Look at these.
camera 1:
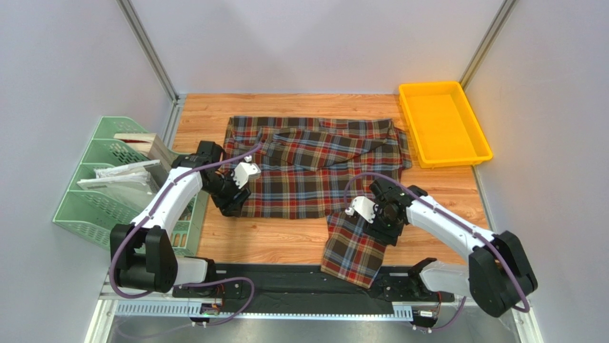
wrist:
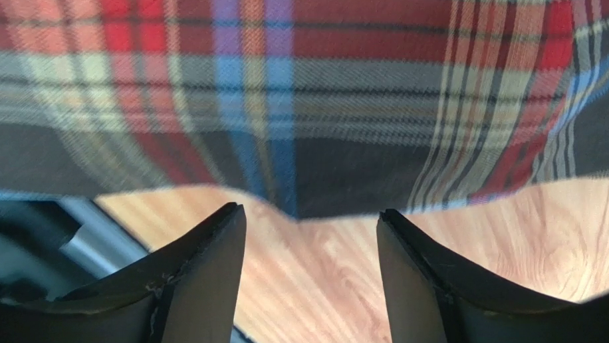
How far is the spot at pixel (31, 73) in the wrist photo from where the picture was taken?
about 0.137 m
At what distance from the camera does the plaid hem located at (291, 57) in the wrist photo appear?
about 0.133 m
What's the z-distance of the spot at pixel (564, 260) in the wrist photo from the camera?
about 0.211 m
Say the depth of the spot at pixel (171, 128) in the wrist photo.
about 0.152 m
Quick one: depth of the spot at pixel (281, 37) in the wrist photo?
about 0.128 m
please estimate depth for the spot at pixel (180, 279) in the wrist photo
about 0.084 m
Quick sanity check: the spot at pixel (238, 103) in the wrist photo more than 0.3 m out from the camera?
no
